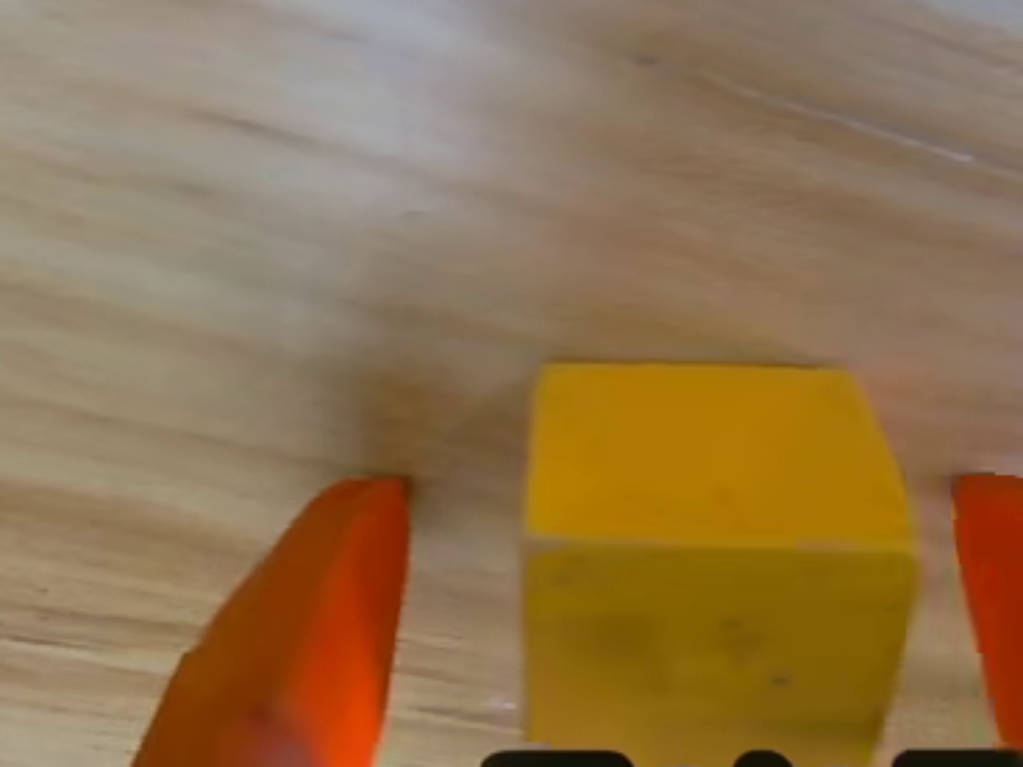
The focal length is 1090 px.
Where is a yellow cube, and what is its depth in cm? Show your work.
Location: (724, 540)
Edge pixels: (526, 572), (915, 572)
Span in the image = 915 - 526 = 389 px
Physical span ≈ 4.0 cm
Depth = focal length · physical span / span in the image = 1090 · 4.0 / 389 = 11.2 cm
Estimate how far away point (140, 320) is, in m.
0.14
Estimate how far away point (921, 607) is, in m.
0.16
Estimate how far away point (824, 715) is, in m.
0.12
